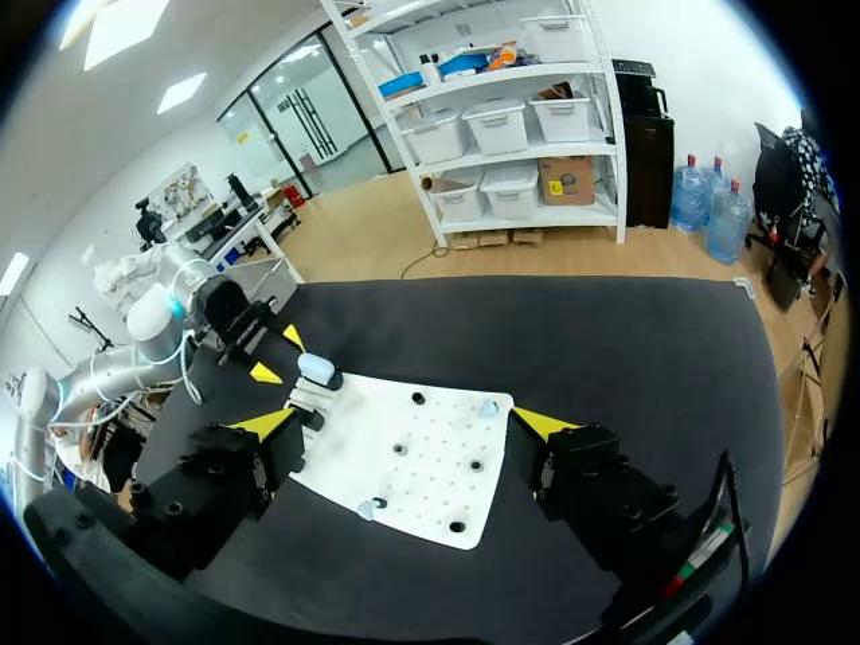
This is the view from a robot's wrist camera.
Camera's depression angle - 44°
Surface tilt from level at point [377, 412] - 0°
